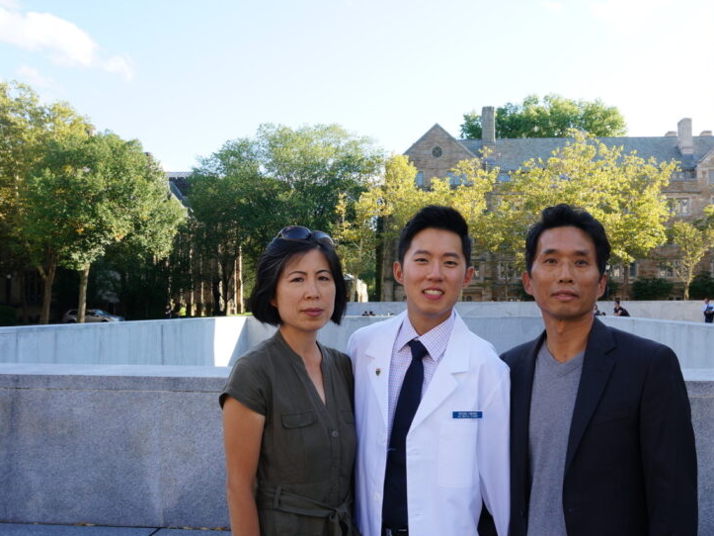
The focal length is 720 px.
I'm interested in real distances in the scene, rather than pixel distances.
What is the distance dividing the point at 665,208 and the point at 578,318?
49192 millimetres

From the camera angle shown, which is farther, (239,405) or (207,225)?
(207,225)

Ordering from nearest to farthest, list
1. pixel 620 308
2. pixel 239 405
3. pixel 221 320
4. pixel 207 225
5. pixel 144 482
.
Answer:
1. pixel 239 405
2. pixel 144 482
3. pixel 221 320
4. pixel 620 308
5. pixel 207 225

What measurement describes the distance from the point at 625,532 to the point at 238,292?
225 feet

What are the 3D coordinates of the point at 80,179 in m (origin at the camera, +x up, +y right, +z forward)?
(4.82, -15.11, 40.75)

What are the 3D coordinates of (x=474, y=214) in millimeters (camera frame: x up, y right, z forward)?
(3496, 7660, 46345)

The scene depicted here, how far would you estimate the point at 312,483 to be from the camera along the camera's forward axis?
2314mm

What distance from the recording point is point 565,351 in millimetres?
2343

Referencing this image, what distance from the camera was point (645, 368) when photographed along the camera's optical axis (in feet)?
7.00

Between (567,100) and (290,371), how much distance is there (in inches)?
3071

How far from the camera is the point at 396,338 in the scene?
2548mm

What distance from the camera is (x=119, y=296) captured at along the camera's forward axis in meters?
52.2

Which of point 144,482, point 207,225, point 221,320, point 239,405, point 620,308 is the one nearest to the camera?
point 239,405

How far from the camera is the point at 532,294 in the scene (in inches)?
98.0

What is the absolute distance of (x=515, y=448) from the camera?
229 centimetres

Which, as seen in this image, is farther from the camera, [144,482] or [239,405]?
[144,482]

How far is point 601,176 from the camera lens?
45.2 metres

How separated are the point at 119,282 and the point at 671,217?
45431 millimetres

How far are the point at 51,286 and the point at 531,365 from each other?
1922 inches

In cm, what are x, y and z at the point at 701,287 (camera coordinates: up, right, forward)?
(-147, 2658, 5359)

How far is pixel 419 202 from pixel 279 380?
145 feet

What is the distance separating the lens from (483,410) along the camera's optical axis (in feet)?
7.79

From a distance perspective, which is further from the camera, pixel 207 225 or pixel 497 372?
pixel 207 225
